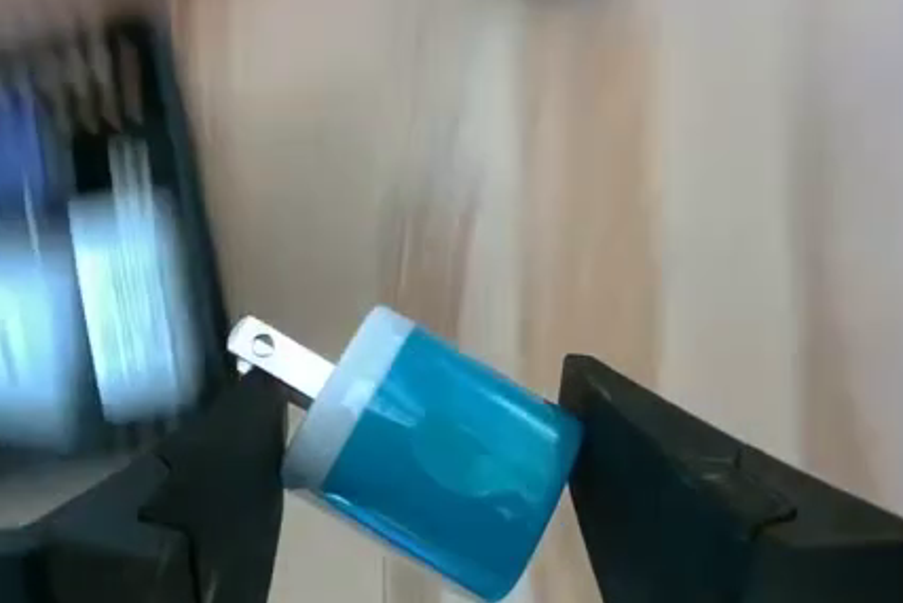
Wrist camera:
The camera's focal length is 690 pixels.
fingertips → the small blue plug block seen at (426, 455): 2.5 cm.
